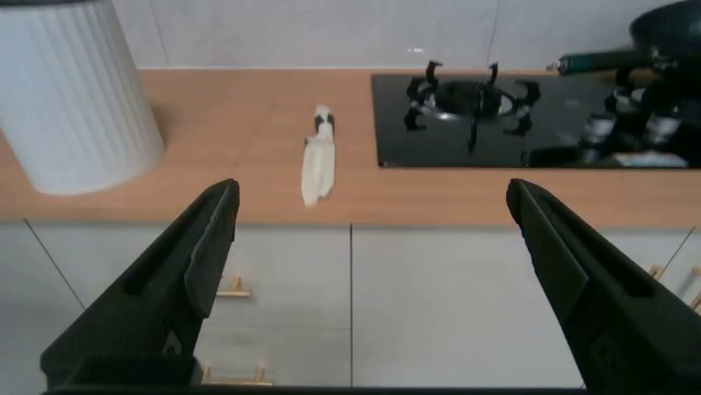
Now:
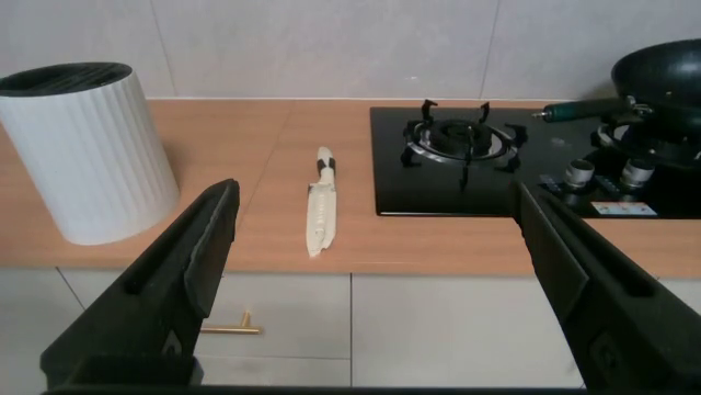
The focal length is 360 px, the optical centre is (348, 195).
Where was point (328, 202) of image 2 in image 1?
[325, 154]
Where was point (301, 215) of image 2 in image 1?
[296, 167]
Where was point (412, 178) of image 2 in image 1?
[417, 138]
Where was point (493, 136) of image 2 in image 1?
[503, 97]
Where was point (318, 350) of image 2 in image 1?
[316, 322]
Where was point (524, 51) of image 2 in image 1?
[532, 16]
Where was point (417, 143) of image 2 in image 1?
[422, 103]
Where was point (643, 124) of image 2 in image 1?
[663, 83]
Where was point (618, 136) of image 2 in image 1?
[636, 97]
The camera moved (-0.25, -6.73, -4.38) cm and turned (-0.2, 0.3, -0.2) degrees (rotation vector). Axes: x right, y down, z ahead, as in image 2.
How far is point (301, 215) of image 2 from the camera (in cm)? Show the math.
Match in image 1: (296, 167)
Lens distortion: small
Without the rotation = (296, 167) rotated by (0.2, -0.3, 0.2) degrees = (294, 166)
Parallax in y = 166 - 215 = -49 px
Pixels from centre = 166 - 195 = -29 px
Depth = (focal length × move down - pixels from centre × move ahead) / parallax = (360 × (-6.73) - (-29) × (-4.38)) / (-49) = (-2422.8 - 127.02) / (-49) = -2549.82 / (-49) = 52.0 cm
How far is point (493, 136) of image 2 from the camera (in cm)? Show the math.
Match in image 1: (503, 97)
Lens distortion: small
Without the rotation = (503, 97) rotated by (0.2, -0.3, 0.2) degrees = (501, 96)
Parallax in y = 96 - 136 = -40 px
Pixels from centre = 96 - 195 = -99 px
Depth = (focal length × move down - pixels from centre × move ahead) / parallax = (360 × (-6.73) - (-99) × (-4.38)) / (-40) = (-2422.8 - 433.62) / (-40) = -2856.42 / (-40) = 71.4 cm
